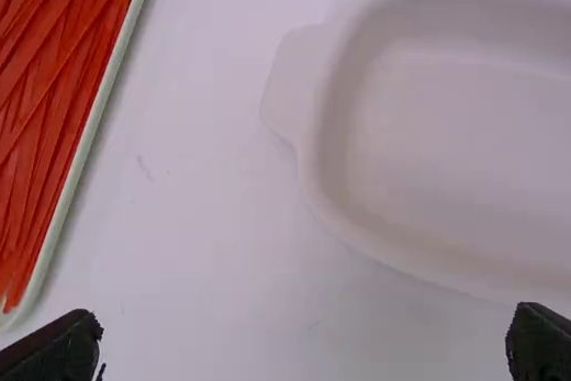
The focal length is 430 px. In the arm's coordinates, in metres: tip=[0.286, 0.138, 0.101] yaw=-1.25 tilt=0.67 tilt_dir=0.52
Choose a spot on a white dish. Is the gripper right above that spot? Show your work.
White dish: pixel (477, 147)
Where the gripper would land: (346, 292)
Gap right in the picture ~ 0.072 m
Gap up in the picture ~ 0.075 m
Picture right, in the arm's axes = (cos(yaw), sin(yaw)) = (cos(-1.25), sin(-1.25)) = (0.315, -0.949)
Picture up, in the arm's axes = (-sin(yaw), cos(yaw)) = (0.949, 0.315)
Move = gap right * picture right + gap up * picture up = 0.072 * (0.315, -0.949) + 0.075 * (0.949, 0.315) = (0.094, -0.045) m
Target = tip + move = (0.286, 0.138) + (0.094, -0.045) = (0.380, 0.093) m
Length of the move = sqrt(0.094**2 + (-0.045)**2) = 0.104 m
Lined up (within 0.02 m)? 0.104 >= 0.02, so no
